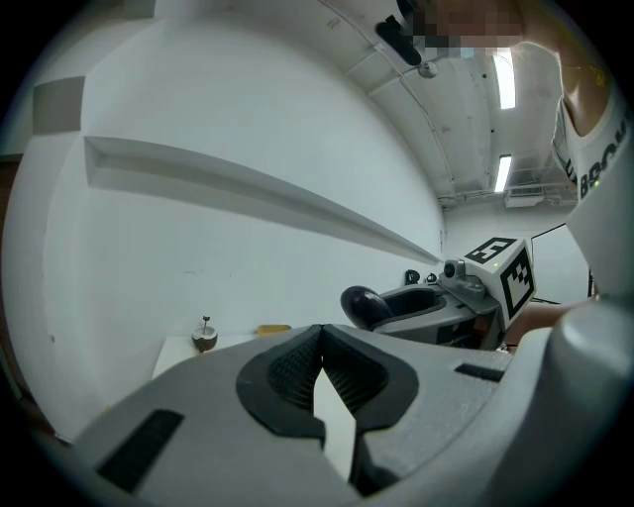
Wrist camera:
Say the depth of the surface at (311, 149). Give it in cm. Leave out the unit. 72.0
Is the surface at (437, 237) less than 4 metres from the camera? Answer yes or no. yes
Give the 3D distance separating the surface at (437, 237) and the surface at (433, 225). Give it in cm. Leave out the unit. 40.4
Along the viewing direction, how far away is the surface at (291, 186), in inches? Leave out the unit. 26.3
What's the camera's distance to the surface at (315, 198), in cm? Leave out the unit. 77.9
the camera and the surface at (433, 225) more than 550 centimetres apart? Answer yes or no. no
